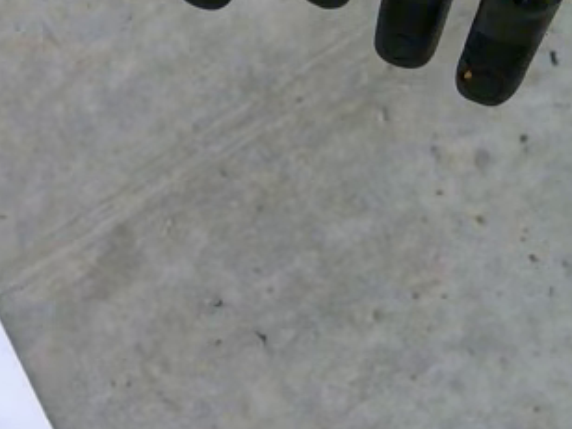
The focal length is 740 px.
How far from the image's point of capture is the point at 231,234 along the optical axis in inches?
20.41

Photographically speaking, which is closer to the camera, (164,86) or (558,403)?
(558,403)

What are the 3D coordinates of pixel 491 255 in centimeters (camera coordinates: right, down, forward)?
(13.0, 2.7, 49.1)

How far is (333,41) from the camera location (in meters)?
0.533

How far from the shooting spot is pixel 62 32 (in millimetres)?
568

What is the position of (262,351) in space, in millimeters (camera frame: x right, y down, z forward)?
(-16, 94, 500)

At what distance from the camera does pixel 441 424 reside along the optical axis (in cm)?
47.5

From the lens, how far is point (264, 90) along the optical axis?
0.535m

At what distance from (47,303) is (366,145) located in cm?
25.9

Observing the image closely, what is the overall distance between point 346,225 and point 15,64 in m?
0.293

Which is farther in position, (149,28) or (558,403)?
(149,28)

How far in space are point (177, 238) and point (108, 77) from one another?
0.456 feet

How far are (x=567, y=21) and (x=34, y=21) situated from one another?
1.271 feet

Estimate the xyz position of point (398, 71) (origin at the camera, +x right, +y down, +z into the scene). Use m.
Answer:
(0.075, -0.097, 0.523)

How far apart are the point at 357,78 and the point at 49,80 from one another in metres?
0.236

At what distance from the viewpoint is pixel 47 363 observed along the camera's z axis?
0.521 metres

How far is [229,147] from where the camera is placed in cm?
53.1

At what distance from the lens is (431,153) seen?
20.02 inches

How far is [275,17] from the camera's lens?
54.4 cm

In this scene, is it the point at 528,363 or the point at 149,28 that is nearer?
the point at 528,363

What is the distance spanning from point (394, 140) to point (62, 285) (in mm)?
260
